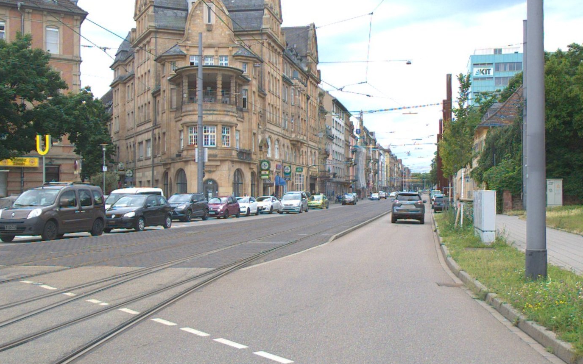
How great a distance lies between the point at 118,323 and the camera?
7.83 m

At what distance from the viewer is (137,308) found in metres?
8.89

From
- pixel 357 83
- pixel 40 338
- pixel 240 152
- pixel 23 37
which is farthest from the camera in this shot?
pixel 240 152

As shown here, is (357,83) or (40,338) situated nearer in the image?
(40,338)

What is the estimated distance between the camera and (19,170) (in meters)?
54.2

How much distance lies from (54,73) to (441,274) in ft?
132

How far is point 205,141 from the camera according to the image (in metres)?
61.7

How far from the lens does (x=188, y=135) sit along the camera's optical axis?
6243 centimetres

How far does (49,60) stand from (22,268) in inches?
1418

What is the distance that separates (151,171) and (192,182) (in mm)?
16788

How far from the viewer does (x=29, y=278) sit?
12.3m

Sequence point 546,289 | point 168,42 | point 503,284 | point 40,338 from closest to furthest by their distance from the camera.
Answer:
point 40,338
point 546,289
point 503,284
point 168,42

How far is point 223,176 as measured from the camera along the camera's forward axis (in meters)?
62.1

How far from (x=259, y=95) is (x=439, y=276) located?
210 feet

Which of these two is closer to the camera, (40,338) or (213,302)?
(40,338)

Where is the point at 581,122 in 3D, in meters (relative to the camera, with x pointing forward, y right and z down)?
(45.25, 19.20, -3.76)

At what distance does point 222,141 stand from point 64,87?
56.5 ft

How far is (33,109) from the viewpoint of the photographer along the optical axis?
46.2m

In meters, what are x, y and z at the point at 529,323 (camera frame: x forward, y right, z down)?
(7.91, 2.76, 1.56)

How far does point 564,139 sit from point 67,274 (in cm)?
4163

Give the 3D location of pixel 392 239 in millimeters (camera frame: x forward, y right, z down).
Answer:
(23651, 3512, 1898)

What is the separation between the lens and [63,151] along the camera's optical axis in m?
56.0

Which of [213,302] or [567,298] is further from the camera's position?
[213,302]
